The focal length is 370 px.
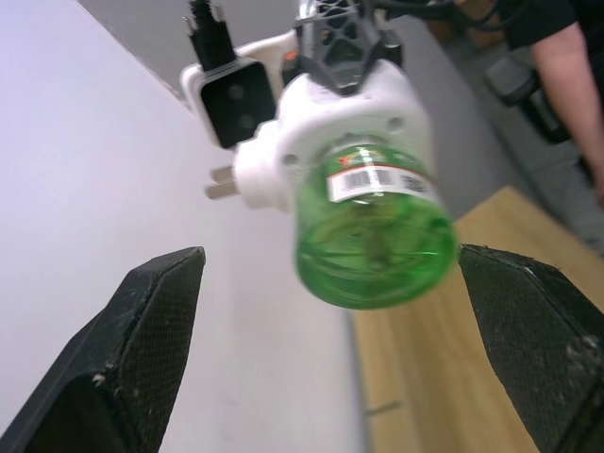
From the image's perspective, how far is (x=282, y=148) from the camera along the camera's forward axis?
0.400 feet

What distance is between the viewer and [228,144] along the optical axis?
0.223m

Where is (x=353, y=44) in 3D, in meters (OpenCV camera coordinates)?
(0.019, -0.064, 0.131)

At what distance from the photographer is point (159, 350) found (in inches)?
2.78

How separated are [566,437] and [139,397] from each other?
7.4 cm

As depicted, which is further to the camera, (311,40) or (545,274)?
(311,40)

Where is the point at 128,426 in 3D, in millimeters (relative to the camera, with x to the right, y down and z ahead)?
(-28, 33, 60)

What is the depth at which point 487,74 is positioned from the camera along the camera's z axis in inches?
34.60

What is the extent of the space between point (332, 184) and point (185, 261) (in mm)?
46

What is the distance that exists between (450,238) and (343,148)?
43 mm

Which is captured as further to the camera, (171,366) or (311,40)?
(311,40)

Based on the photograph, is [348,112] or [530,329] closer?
[530,329]

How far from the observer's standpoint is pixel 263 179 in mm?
133

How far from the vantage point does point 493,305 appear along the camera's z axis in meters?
0.086

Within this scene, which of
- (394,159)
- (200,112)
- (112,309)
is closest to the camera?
(112,309)

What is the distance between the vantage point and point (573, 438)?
0.062 m

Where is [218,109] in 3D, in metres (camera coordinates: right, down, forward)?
(-0.046, -0.065, 0.210)

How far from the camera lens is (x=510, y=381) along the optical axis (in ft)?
0.259

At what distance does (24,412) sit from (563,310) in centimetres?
9.0

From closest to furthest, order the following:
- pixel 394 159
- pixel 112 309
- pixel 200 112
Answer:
pixel 112 309 < pixel 394 159 < pixel 200 112

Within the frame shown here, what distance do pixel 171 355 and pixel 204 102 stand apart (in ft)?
0.535

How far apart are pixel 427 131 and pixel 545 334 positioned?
0.250 ft

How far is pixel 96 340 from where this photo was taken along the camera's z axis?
61 millimetres
